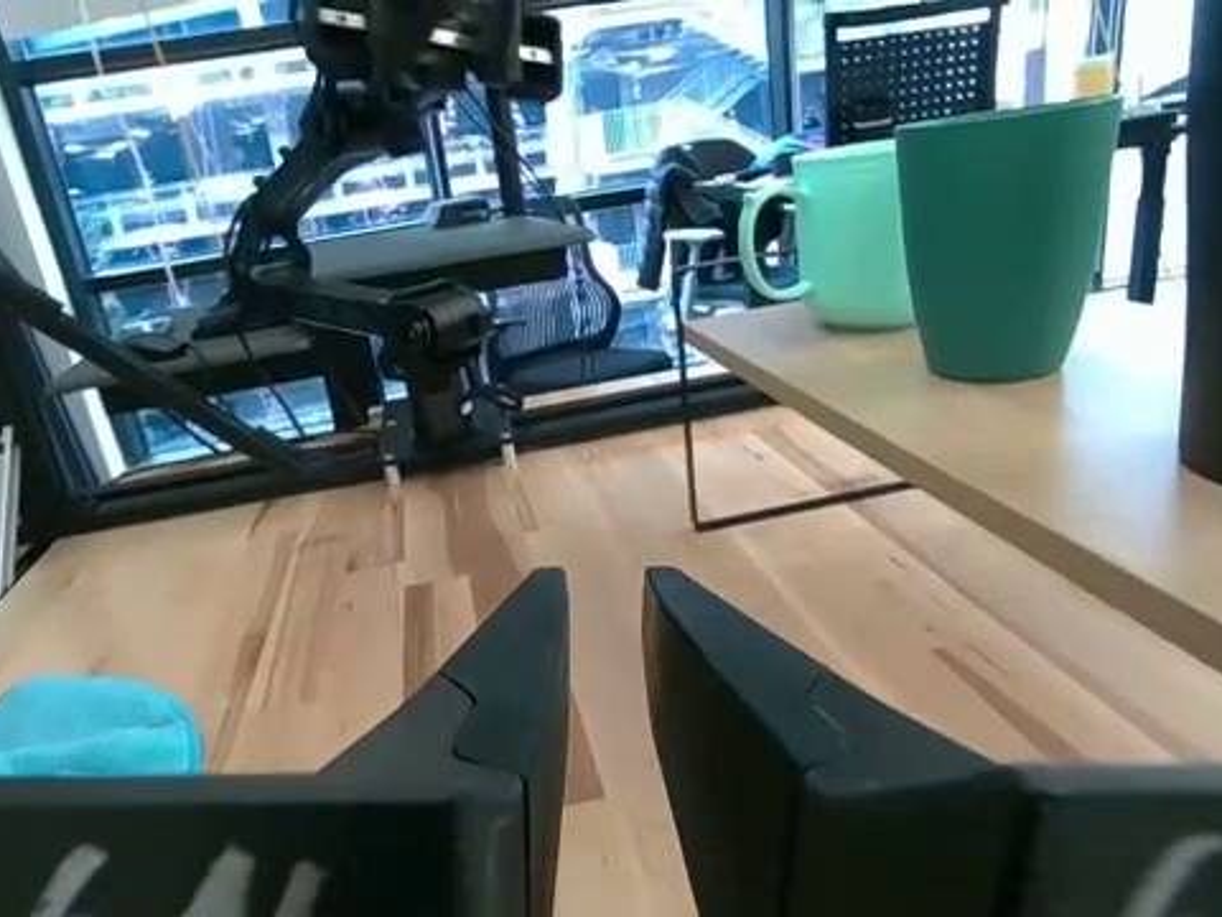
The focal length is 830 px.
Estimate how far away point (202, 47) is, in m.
3.48
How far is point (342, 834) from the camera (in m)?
0.04
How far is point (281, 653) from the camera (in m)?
0.51
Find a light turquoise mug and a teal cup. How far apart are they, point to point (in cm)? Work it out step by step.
Light turquoise mug: pixel (838, 192), depth ~ 42.4 cm
Teal cup: pixel (1004, 169), depth ~ 30.4 cm
Offset across the image ~ 3.5 cm
Depth offset = 42.4 - 30.4 = 12.0 cm
Straight-line distance = sqrt(offset across the image**2 + depth offset**2) = sqrt(3.5**2 + 12.0**2) = 12.5 cm
